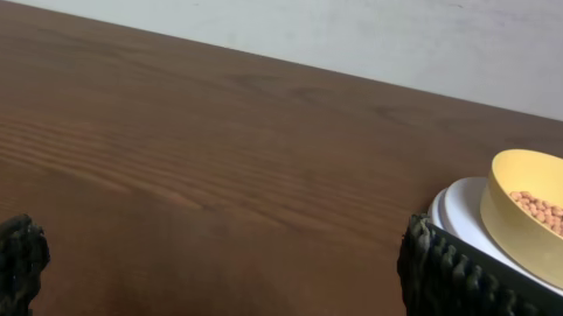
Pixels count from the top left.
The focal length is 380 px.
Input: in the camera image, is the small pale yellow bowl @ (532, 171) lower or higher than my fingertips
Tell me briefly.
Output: In the camera image, the small pale yellow bowl @ (532, 171) appears higher than the fingertips.
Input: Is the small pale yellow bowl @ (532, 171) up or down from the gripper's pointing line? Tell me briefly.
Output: Move down.
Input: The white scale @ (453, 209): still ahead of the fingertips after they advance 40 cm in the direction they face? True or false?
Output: false
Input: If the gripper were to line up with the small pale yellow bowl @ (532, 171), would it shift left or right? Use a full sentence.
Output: In this image, the small pale yellow bowl @ (532, 171) sits on the gripper's right.
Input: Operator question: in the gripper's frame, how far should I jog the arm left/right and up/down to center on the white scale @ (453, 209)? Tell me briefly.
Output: You'd move 18.9 cm to the right and 14.1 cm down.
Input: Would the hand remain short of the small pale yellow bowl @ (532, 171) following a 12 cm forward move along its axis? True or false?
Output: true
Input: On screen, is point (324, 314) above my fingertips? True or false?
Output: False.
